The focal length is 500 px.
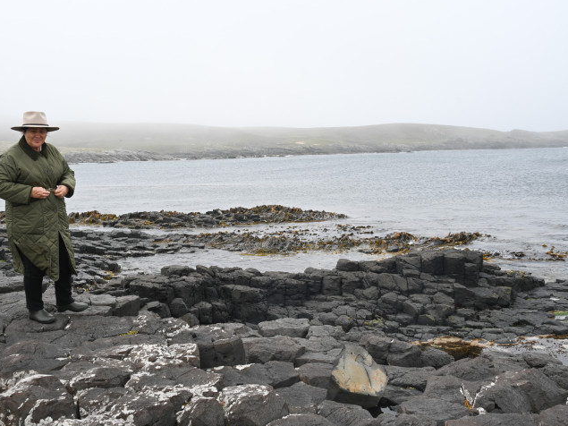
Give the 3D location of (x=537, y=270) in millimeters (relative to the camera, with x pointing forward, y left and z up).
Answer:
(21967, -10998, -2518)

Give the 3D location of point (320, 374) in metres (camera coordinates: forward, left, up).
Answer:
(8.30, -0.61, -2.70)

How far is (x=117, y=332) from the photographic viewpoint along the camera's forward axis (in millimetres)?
9340

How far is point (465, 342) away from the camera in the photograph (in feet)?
47.2

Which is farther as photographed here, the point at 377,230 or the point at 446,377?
the point at 377,230

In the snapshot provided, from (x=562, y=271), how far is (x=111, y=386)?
20988mm

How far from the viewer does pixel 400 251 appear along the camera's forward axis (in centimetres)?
2634

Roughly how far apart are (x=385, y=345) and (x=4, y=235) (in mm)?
22714

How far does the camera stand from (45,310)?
9208 mm

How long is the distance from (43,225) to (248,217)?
30828 mm

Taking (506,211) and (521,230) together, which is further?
(506,211)

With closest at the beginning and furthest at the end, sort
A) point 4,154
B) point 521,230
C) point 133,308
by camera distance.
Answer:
point 4,154
point 133,308
point 521,230

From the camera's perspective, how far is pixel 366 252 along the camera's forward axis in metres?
26.7

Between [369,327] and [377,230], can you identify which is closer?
[369,327]

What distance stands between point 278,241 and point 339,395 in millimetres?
21077

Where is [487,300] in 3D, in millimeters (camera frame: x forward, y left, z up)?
(17487, -7078, -3037)

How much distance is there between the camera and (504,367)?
9788mm

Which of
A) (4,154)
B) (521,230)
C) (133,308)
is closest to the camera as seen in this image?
(4,154)

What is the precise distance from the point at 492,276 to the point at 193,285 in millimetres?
11241

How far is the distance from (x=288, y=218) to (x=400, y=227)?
864cm

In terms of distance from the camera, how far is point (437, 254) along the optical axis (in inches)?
765

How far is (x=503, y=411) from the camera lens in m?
7.59

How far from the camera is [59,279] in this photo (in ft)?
29.6
